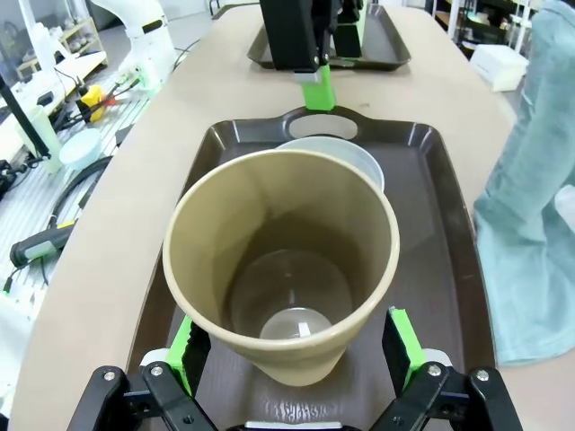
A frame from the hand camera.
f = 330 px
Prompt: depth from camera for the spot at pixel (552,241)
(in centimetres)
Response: 27.0 cm

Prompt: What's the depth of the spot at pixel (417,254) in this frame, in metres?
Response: 0.289 m

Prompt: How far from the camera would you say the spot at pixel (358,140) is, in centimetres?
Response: 38.6 cm

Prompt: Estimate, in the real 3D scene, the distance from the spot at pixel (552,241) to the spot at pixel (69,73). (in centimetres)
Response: 135.2 cm

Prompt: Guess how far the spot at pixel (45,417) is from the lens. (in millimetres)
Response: 207 mm

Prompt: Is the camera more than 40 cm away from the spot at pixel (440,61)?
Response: yep

